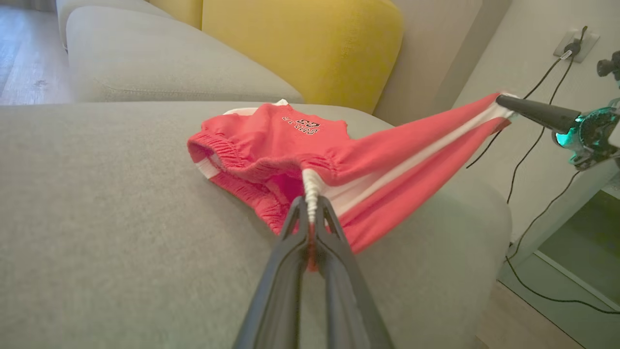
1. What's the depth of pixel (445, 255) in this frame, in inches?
10.4 in
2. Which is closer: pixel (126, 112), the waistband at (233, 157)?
the waistband at (233, 157)
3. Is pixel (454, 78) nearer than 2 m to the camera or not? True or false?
true
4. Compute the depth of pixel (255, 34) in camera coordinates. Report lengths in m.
0.985 m
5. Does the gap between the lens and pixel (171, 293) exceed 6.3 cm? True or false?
true
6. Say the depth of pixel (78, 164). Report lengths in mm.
192 mm
